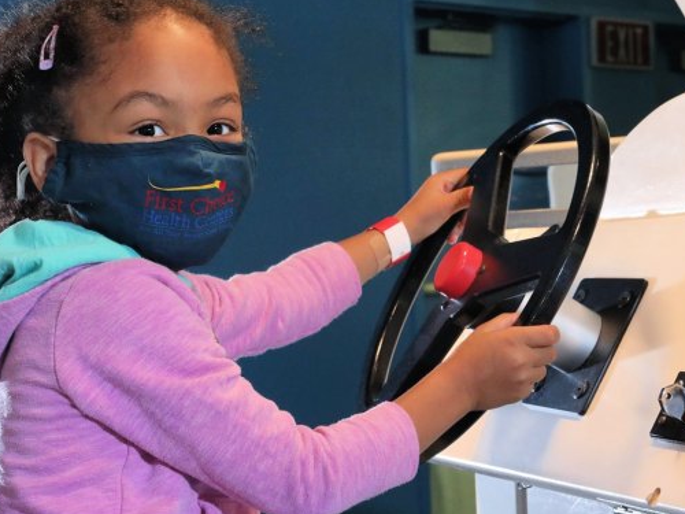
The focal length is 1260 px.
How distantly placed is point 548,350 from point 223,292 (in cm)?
50

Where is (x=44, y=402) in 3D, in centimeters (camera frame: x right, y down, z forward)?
(-27, 13, 117)

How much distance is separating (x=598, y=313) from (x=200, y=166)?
0.41m

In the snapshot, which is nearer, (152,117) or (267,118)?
(152,117)

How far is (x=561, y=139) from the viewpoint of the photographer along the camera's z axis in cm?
370

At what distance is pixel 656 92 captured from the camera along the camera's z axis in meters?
6.21

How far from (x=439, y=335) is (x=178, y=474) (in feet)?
0.92

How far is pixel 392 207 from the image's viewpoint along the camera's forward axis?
5141 millimetres

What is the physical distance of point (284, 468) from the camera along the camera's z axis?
1109 mm

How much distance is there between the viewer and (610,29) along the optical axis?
19.5ft

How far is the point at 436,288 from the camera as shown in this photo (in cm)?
122

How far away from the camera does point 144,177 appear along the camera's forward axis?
3.84ft

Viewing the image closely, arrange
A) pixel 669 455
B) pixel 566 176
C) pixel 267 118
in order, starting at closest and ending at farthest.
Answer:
pixel 669 455 → pixel 566 176 → pixel 267 118

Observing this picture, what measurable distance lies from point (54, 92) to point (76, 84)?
0.10 ft

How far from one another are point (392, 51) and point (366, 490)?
4.19m

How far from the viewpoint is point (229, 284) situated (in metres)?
1.51

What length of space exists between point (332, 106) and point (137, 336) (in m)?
3.96

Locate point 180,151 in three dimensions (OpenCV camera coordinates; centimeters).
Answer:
(-15, -10, 117)

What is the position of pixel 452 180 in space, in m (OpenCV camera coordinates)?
(0.13, -0.09, 1.49)

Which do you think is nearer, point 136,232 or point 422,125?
point 136,232

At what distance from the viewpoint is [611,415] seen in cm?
115

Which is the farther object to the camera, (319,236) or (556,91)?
(556,91)

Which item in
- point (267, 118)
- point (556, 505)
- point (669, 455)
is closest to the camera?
point (669, 455)
